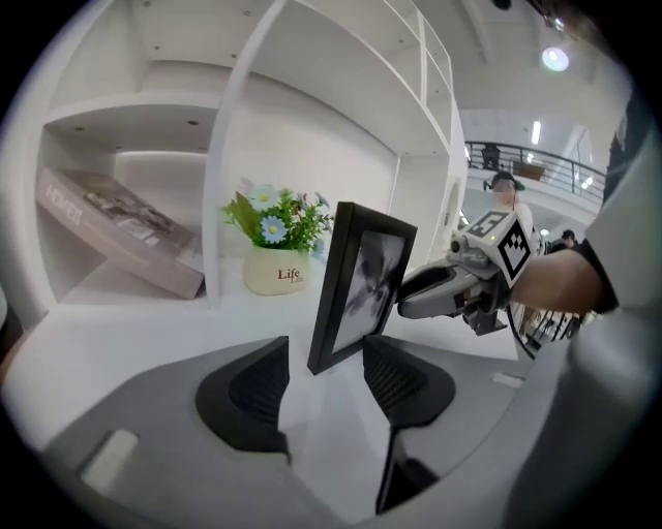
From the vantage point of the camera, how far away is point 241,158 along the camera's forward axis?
323 millimetres

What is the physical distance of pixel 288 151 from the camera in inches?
15.22

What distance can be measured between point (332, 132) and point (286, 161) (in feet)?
0.676

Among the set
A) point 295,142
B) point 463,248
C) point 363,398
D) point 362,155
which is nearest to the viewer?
point 363,398

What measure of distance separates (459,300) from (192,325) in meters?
0.317

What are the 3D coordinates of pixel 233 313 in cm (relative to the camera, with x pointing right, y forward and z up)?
(-13.4, 18.8, -7.0)

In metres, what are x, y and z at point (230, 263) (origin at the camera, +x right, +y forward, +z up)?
(-0.239, 0.332, -0.002)

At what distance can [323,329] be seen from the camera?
0.397ft

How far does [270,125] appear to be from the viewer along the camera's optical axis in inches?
12.91

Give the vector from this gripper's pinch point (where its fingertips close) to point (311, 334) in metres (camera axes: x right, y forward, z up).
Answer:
(-0.033, 0.082, -0.040)

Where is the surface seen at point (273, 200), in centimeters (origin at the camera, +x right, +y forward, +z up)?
(-7.0, 17.7, 7.6)

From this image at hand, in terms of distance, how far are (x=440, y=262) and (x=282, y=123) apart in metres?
0.518

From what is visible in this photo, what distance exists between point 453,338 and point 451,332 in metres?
0.021

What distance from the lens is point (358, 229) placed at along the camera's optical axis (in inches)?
4.10

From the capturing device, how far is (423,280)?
21.7 cm

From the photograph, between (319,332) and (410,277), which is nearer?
(319,332)

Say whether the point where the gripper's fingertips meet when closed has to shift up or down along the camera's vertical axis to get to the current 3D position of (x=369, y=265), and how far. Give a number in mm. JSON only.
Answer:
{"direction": "up", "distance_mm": 52}

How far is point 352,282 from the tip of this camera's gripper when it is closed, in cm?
4.1

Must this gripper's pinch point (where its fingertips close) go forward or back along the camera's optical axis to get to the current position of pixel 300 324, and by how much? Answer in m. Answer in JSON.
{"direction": "forward", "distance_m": 0.094}

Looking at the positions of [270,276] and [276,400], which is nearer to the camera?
[276,400]

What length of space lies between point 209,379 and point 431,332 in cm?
31.3

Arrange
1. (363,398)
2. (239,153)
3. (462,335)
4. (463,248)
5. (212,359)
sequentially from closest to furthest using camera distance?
1. (212,359)
2. (363,398)
3. (463,248)
4. (462,335)
5. (239,153)

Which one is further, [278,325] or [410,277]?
[410,277]

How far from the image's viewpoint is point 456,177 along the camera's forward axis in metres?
1.274

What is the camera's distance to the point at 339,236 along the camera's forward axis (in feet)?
0.339

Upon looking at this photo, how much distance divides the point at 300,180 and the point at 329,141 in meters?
0.178

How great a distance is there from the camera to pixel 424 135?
0.425 meters
